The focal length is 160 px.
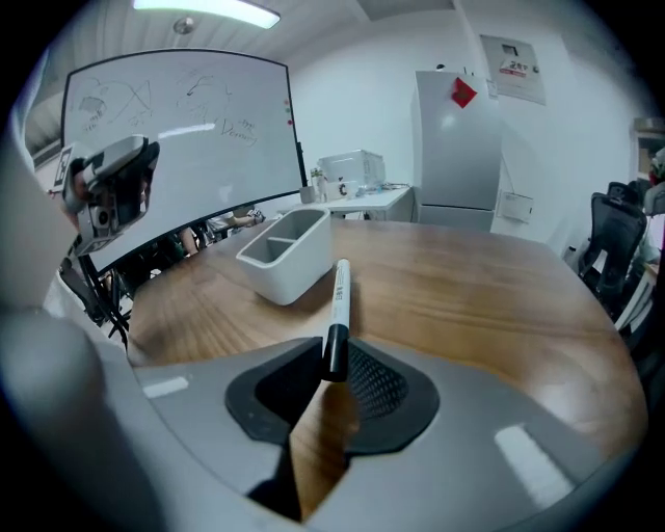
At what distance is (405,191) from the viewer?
92.1 cm

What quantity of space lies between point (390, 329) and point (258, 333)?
0.139 meters

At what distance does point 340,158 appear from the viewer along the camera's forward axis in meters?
0.830

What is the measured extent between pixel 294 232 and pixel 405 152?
5.050ft

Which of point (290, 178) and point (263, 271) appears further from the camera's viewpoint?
point (290, 178)

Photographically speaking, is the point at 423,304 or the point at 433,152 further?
the point at 433,152

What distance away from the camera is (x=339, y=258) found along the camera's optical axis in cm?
27.9

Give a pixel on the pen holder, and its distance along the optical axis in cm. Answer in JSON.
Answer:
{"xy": [284, 259], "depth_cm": 16.1}

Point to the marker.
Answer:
[338,295]

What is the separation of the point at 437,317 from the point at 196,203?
880 millimetres

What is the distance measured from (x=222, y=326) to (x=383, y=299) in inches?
7.90

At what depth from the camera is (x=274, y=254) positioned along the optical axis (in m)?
0.237

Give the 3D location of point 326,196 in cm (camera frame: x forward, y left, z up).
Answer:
(78.1, 4.0, 34.3)

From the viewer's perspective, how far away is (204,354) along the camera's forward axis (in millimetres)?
128

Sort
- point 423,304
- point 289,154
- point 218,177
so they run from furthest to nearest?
1. point 289,154
2. point 218,177
3. point 423,304

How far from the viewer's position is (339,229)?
16.96 inches

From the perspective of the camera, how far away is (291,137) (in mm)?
814

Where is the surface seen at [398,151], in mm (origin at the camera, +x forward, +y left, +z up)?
(1243, -608, 1059)

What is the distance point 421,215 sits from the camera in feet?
3.070
